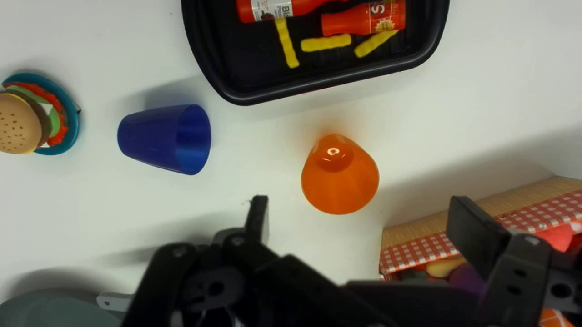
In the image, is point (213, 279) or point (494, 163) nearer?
point (213, 279)

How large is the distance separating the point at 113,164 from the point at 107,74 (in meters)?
0.113

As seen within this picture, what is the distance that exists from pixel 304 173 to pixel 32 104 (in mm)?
297

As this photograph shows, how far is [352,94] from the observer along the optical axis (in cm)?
37.9

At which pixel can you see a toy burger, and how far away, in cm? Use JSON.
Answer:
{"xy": [18, 122], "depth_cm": 34.0}

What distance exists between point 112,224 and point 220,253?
415 mm

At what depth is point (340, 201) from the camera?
13.81 inches

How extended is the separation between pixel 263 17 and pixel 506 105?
0.938 ft

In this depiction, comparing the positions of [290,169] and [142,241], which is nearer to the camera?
[290,169]

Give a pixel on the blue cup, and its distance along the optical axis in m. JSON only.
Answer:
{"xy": [152, 138], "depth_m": 0.342}

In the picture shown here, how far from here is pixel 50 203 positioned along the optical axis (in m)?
0.450

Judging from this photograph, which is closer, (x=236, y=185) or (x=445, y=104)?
(x=445, y=104)

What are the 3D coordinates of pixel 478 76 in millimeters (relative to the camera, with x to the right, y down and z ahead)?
(204, -96, 366)

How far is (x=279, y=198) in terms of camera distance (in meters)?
0.436

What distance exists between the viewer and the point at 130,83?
38.2 cm

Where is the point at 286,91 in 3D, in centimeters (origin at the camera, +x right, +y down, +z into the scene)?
(-0.6, -7.6, 35.2)

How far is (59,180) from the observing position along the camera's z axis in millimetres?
436

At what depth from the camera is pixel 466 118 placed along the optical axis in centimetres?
38.6

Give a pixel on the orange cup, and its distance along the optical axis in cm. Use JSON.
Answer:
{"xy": [338, 186], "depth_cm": 35.3}

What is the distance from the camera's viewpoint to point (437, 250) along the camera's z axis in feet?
1.153
